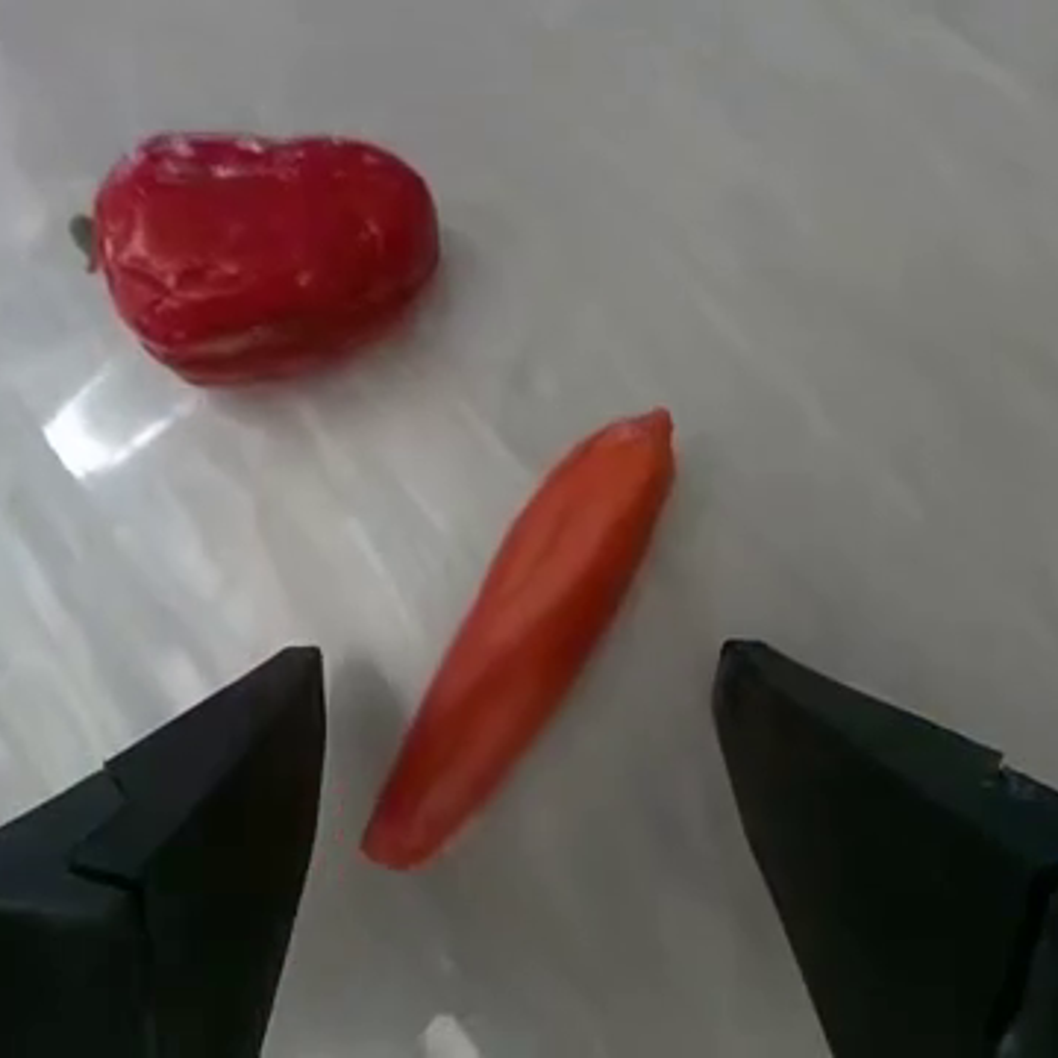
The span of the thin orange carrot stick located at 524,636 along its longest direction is 5.7 cm.
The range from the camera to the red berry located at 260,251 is 10.4 cm.
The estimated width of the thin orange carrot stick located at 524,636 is 1.4 cm.
